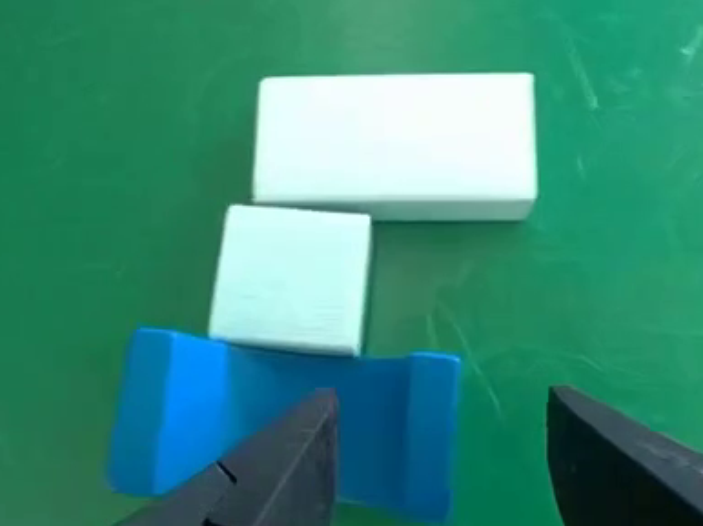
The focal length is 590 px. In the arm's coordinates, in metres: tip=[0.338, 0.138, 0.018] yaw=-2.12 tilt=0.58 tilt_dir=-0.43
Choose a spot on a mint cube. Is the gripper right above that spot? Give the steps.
Mint cube: pixel (290, 281)
Where the gripper would land: (449, 416)
Error right in the picture ≈ -0.033 m
Error up in the picture ≈ 0.028 m
Picture right, in the arm's axes = (cos(yaw), sin(yaw)) = (cos(-2.12), sin(-2.12)) = (-0.522, -0.853)
Picture up, in the arm's axes = (-sin(yaw), cos(yaw)) = (0.853, -0.522)
Move = error right × picture right + error up × picture up = -0.033 × (-0.522, -0.853) + 0.028 × (0.853, -0.522) = (0.041, 0.014) m
Target = tip + move = (0.338, 0.138) + (0.041, 0.014) = (0.379, 0.152) m
Length of the move = √(0.041² + 0.014²) = 0.043 m
Lined up (within 0.02 m)? 0.043 ≥ 0.02, so no
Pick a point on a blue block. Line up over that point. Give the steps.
Blue block: pixel (230, 392)
Where the gripper would land: (449, 416)
Error right in the picture ≈ -0.045 m
Error up in the picture ≈ 0.004 m
Picture right, in the arm's axes = (cos(yaw), sin(yaw)) = (cos(-2.12), sin(-2.12)) = (-0.522, -0.853)
Picture up, in the arm's axes = (-sin(yaw), cos(yaw)) = (0.853, -0.522)
Move = error right × picture right + error up × picture up = -0.045 × (-0.522, -0.853) + 0.004 × (0.853, -0.522) = (0.027, 0.036) m
Target = tip + move = (0.338, 0.138) + (0.027, 0.036) = (0.365, 0.174) m
Length of the move = √(0.027² + 0.036²) = 0.045 m
Already lined up (within 0.02 m)? 0.045 ≥ 0.02, so no
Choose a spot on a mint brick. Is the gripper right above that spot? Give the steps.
Mint brick: pixel (394, 144)
Where the gripper would land: (449, 416)
Error right in the picture ≈ -0.011 m
Error up in the picture ≈ 0.059 m
Picture right, in the arm's axes = (cos(yaw), sin(yaw)) = (cos(-2.12), sin(-2.12)) = (-0.522, -0.853)
Picture up, in the arm's axes = (-sin(yaw), cos(yaw)) = (0.853, -0.522)
Move = error right × picture right + error up × picture up = -0.011 × (-0.522, -0.853) + 0.059 × (0.853, -0.522) = (0.056, -0.021) m
Target = tip + move = (0.338, 0.138) + (0.056, -0.021) = (0.394, 0.117) m
Length of the move = √(0.056² + (-0.021)²) = 0.060 m
Lined up (within 0.02 m)? 0.060 ≥ 0.02, so no
